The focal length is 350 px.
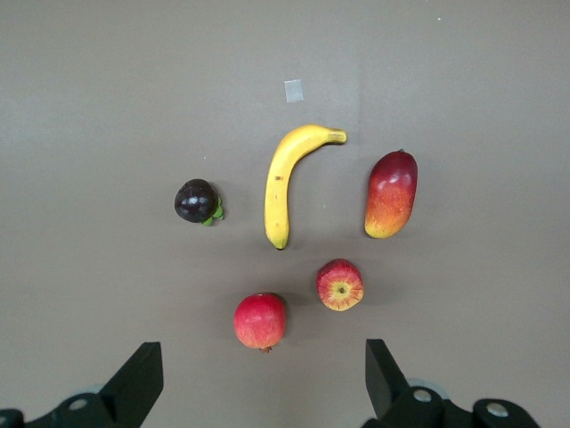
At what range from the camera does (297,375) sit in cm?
55.8

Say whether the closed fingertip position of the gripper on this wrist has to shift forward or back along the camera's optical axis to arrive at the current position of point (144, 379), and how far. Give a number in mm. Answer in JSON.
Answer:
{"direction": "back", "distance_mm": 33}

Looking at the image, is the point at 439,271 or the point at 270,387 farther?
the point at 270,387

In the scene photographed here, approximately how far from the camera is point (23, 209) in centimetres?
55.1

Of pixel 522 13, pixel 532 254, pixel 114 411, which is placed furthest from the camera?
pixel 532 254

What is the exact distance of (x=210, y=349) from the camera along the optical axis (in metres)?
0.56

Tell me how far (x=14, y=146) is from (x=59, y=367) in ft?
1.24

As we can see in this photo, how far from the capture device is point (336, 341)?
1.780 feet

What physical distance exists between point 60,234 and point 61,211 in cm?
3.8

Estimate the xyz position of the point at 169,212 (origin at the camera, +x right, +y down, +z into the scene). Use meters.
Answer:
(-0.182, -0.008, 0.532)

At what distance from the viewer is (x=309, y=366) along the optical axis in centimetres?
55.4

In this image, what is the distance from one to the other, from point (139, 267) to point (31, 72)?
0.33 m

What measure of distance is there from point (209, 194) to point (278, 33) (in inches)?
9.58

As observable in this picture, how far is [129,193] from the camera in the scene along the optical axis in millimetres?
532

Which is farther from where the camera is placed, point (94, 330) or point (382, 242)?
point (94, 330)

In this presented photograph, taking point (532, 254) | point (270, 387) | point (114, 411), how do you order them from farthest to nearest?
1. point (270, 387)
2. point (532, 254)
3. point (114, 411)

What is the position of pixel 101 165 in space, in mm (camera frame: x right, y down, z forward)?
(-288, -81, 529)

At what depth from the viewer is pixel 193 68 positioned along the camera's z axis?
0.49m

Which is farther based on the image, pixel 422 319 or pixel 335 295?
pixel 422 319

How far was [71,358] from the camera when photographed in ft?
1.94

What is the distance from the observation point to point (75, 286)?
56.7cm

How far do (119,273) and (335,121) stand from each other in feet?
1.35

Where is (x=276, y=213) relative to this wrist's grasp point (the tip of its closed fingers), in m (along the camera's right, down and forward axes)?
(-0.005, -0.068, 0.315)

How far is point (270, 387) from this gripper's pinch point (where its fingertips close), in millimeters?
457

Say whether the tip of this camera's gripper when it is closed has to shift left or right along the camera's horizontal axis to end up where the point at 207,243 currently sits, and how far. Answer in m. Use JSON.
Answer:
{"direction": "left", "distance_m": 0.115}

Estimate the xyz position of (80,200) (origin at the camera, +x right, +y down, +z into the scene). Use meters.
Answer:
(-0.327, -0.028, 0.541)

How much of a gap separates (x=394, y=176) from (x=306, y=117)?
0.495ft
